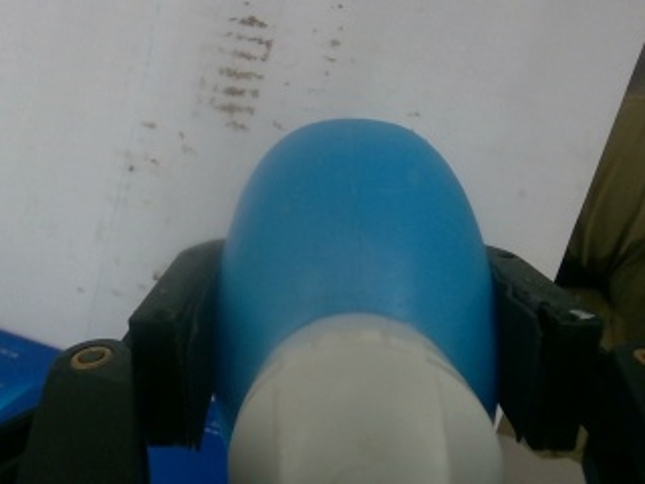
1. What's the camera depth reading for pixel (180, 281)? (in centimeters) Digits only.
8.3
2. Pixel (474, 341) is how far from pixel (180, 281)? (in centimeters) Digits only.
5.7
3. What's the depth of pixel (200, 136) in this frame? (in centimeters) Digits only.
28.5
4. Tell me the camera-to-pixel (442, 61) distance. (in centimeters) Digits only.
27.9
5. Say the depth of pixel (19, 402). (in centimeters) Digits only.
23.8
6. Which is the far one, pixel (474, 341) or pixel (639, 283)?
pixel (639, 283)
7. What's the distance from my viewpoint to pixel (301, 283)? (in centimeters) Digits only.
7.7
